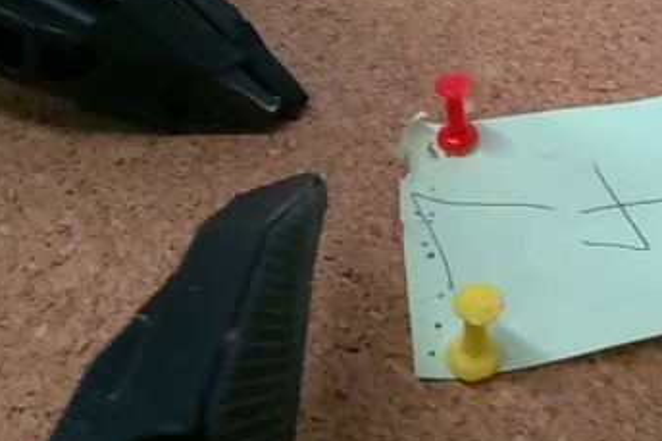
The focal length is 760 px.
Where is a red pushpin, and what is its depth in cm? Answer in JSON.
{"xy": [455, 112], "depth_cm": 13.3}
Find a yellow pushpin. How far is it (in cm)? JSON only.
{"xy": [478, 328], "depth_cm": 10.0}
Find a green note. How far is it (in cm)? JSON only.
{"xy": [661, 226], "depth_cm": 12.3}
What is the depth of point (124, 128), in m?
0.142
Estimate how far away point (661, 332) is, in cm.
10.9
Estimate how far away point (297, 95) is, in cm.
14.1
